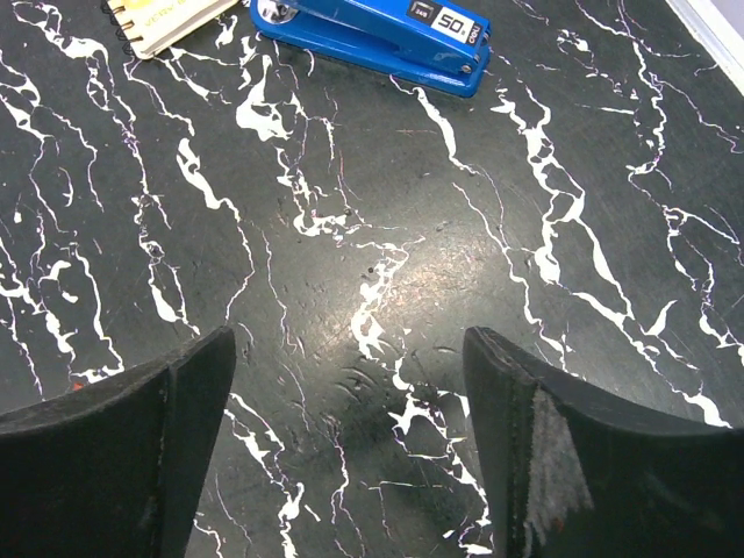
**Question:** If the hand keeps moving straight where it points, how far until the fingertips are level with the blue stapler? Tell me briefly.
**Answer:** 16.9cm along the approach axis.

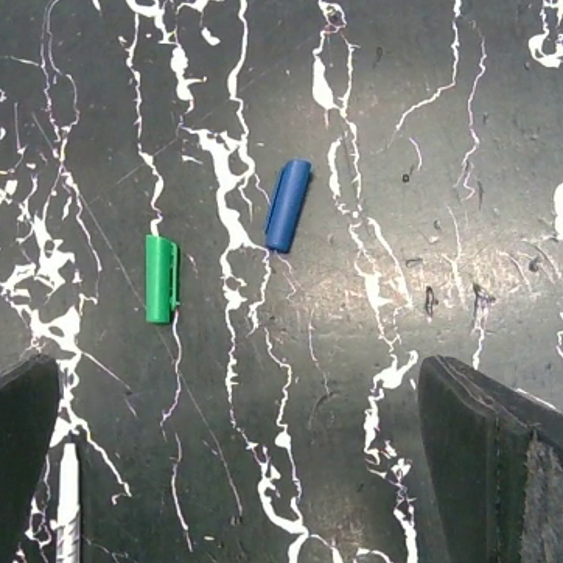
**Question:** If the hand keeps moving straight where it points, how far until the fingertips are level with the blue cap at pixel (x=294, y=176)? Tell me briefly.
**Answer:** 13.7cm along the approach axis.

